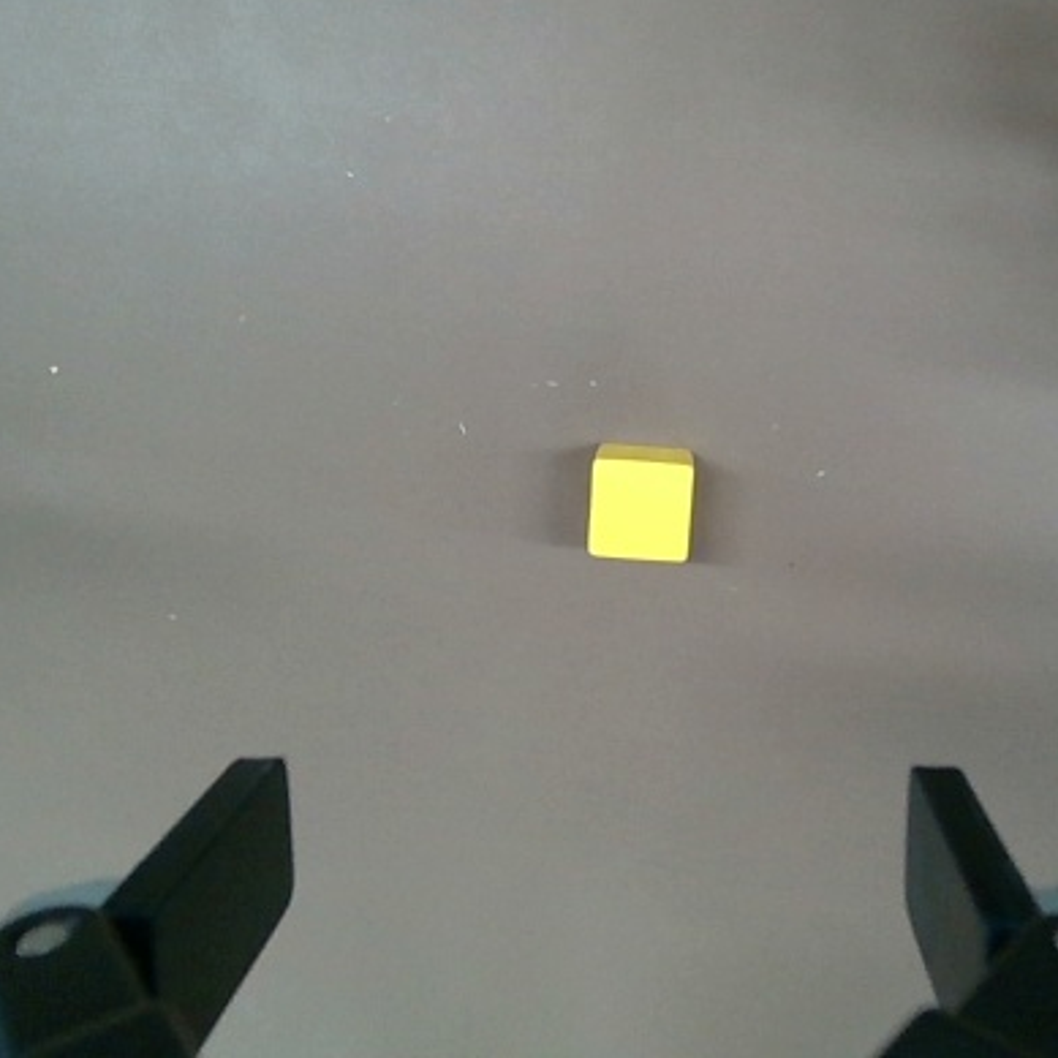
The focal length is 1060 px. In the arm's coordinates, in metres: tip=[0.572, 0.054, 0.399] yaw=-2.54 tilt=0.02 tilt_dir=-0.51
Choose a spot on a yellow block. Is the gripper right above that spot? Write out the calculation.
Yellow block: pixel (645, 485)
Going straight down, the gripper lands at: (655, 455)
Gap right in the image: about -0.005 m
Gap up in the image: about -0.012 m
Image right, in the arm's axes = (cos(yaw), sin(yaw)) = (cos(-2.54), sin(-2.54)) = (-0.824, -0.566)
Image up, in the arm's axes = (-sin(yaw), cos(yaw)) = (0.566, -0.824)
Move = gap right * image right + gap up * image up = -0.005 * (-0.824, -0.566) + (-0.012) * (0.566, -0.824) = (-0.003, 0.013) m
Goal = tip + move = (0.572, 0.054) + (-0.003, 0.013) = (0.569, 0.067) m
Length of the move = sqrt((-0.003)^2 + 0.013^2) = 0.013 m
Lined up (within 0.02 m)? 0.013 < 0.02, so yes
